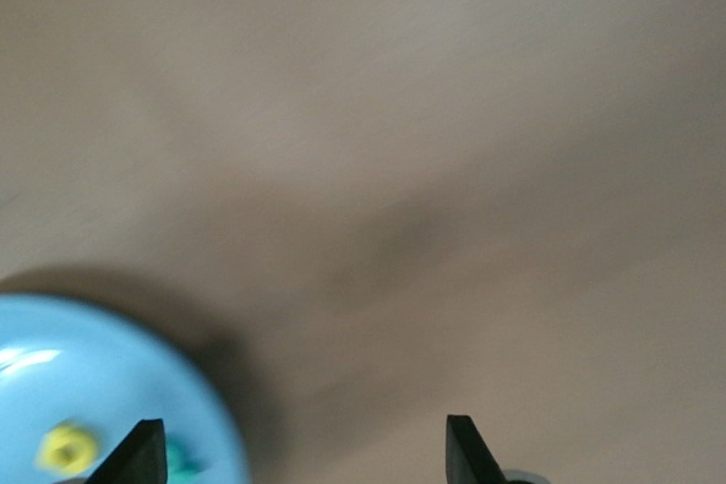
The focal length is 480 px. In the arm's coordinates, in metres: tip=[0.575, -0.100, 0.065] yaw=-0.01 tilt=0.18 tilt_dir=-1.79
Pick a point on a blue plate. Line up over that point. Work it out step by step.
Blue plate: pixel (33, 364)
Going straight down, the gripper lands at: (322, 334)
Error right in the image ≈ -0.145 m
Error up in the image ≈ -0.013 m
Image right, in the arm's axes = (cos(yaw), sin(yaw)) = (cos(-0.01), sin(-0.01)) = (1.000, -0.010)
Image up, in the arm's axes = (-sin(yaw), cos(yaw)) = (0.010, 1.000)
Move = error right × image right + error up × image up = -0.145 × (1.000, -0.010) + (-0.013) × (0.010, 1.000) = (-0.145, -0.012) m
New position = tip + move = (0.575, -0.100) + (-0.145, -0.012) = (0.430, -0.112) m
Distance to move = √((-0.145)² + (-0.012)²) = 0.145 m
Already lined up (within 0.02 m)? 0.145 ≥ 0.02, so no
